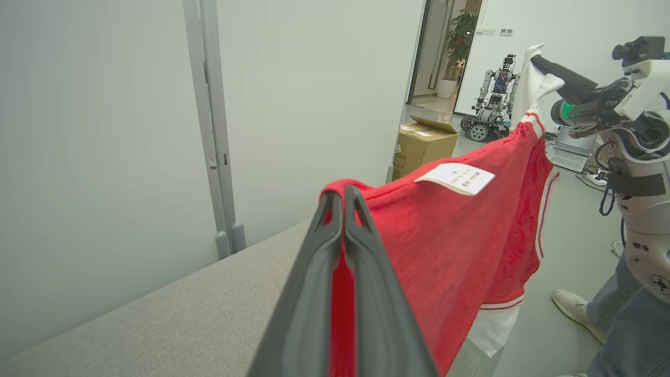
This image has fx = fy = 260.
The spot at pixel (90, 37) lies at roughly 13.8 inches from the camera.
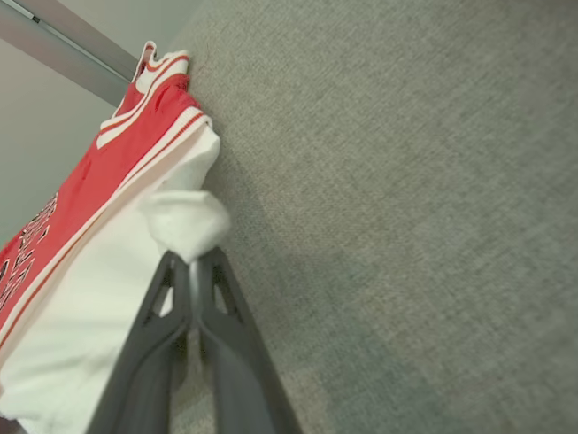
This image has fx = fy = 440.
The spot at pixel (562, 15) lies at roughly 5.0 inches from the camera.
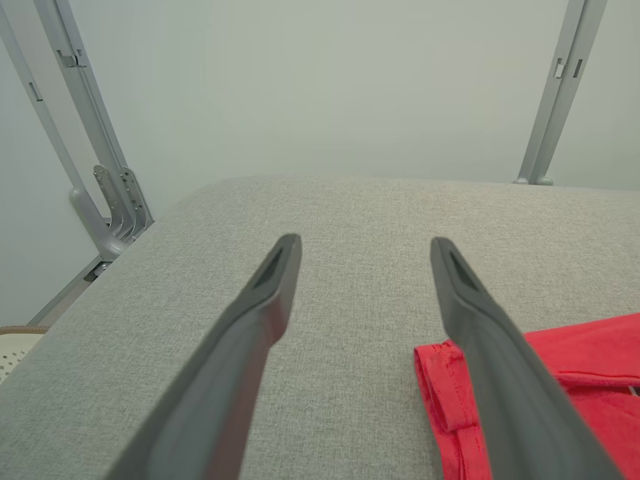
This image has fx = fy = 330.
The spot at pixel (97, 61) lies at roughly 24.0 inches from the camera.
